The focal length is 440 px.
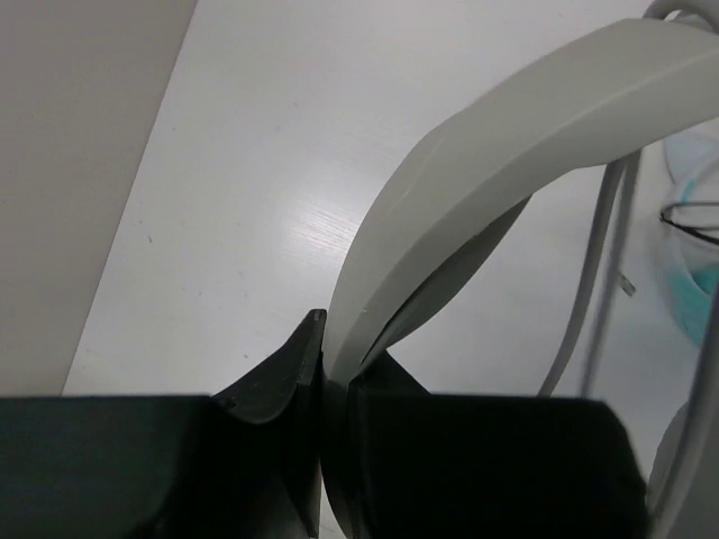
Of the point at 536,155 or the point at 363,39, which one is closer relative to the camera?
the point at 536,155

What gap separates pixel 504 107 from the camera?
0.077m

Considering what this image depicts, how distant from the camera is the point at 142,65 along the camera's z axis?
1.578 ft

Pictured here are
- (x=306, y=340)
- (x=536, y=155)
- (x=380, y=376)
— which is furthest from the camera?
(x=306, y=340)

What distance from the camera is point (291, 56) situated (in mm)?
491

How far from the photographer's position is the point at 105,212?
0.512m

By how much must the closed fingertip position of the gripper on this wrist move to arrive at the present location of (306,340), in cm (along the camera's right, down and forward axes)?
(-0.7, 0.0, -3.9)

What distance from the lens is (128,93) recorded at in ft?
1.574

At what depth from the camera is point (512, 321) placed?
0.439 metres

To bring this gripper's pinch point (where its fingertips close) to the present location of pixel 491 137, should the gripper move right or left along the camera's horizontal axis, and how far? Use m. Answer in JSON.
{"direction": "right", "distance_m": 0.028}

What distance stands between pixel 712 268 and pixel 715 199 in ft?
0.241

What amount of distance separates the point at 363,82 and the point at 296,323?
10.69 inches

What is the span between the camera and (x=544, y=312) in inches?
17.04

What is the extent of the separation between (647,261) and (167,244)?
20.14 inches

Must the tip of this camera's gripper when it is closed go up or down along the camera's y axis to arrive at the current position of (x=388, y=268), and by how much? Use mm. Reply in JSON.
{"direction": "up", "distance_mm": 17}

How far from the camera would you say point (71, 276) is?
50.1 cm

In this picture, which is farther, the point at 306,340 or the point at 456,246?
the point at 306,340

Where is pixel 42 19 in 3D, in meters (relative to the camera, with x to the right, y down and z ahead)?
(-0.272, -0.218, 0.375)

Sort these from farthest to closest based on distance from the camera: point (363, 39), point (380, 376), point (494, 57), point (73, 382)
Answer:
point (73, 382) → point (363, 39) → point (494, 57) → point (380, 376)

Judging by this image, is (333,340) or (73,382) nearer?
(333,340)

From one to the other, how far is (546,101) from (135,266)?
550 millimetres

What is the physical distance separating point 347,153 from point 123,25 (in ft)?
0.854

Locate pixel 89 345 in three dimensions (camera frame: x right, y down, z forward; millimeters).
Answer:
(-336, 89, 544)

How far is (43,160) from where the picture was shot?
42.1 centimetres

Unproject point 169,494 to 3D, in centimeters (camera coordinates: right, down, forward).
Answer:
(-1.3, 1.5, 2.9)

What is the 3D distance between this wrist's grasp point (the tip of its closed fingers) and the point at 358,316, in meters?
0.068

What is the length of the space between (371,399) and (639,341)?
1.525 ft
